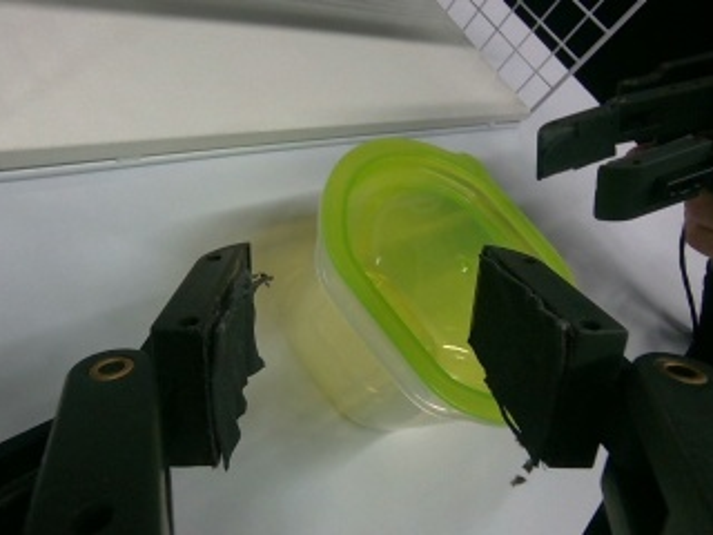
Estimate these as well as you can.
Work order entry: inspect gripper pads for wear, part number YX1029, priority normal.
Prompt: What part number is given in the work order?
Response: YX1029

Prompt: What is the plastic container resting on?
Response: The plastic container is resting on a white surface.

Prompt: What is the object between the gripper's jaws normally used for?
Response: Storing food

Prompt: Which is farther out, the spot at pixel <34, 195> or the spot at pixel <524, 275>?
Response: The spot at pixel <34, 195>.

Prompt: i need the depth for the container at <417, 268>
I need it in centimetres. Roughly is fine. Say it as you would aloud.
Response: Seventeen centimetres.

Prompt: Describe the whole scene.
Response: A clear plastic container with a bright green lid sits on a white surface between two dark gripper jaws with worn, torn padding. Another dark gripper reaches in from the right. A pale panel and a white wire grid are in the background.

